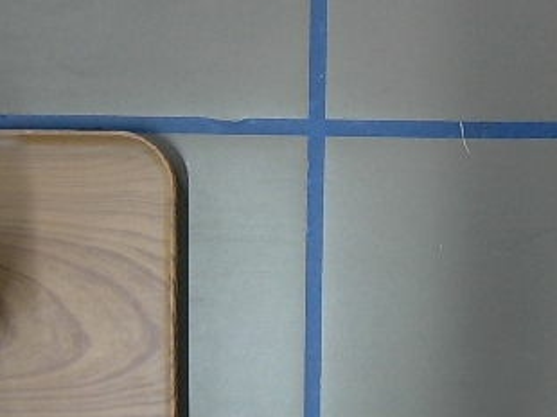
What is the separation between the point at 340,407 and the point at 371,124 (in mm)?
174

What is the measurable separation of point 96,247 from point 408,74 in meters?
0.22

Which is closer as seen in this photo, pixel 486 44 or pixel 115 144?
pixel 486 44

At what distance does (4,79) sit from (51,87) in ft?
0.10

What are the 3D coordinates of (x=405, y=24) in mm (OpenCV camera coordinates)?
(74, -108, 484)

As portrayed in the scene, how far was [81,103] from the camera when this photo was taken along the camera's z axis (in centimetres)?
52.2

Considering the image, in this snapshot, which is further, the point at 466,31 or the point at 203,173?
the point at 203,173

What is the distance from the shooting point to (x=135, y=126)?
51.8cm

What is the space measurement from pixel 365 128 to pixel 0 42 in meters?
0.23

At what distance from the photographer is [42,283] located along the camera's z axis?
0.54 m

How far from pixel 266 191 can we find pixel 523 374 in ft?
0.63

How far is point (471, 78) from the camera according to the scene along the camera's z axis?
479mm

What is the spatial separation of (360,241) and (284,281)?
0.05 meters

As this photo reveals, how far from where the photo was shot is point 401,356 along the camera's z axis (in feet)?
1.64

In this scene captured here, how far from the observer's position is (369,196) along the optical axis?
0.50 meters

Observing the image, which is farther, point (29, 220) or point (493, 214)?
point (29, 220)

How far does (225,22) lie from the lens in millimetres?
502

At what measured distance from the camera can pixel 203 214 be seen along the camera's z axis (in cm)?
51.5

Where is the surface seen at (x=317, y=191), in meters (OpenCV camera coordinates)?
(0.023, -0.010, 0.501)

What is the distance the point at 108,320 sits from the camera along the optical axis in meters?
0.53

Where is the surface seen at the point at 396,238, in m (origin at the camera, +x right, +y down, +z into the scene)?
(0.071, 0.018, 0.495)
